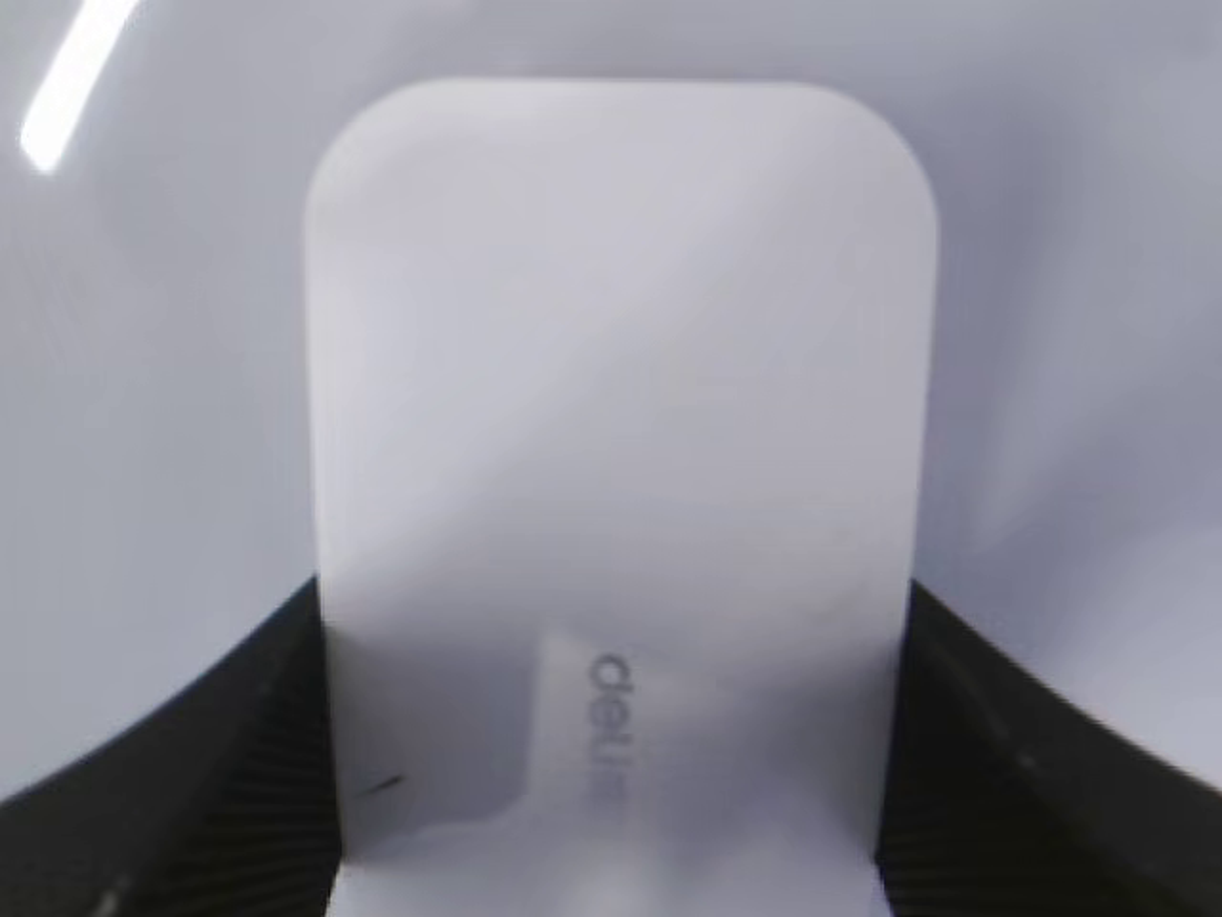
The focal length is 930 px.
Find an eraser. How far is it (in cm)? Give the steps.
Pixel: (611, 383)
Edge pixels: (316, 498), (917, 498)
Apparent size = 917 - 316 = 601 px
Physical size ≈ 6.1 cm
Depth = focal length * physical size / apparent size = 930 * 6.1 / 601 = 9.4 cm
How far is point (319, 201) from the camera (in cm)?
8.9
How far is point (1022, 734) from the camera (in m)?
0.079
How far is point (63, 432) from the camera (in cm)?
13.8
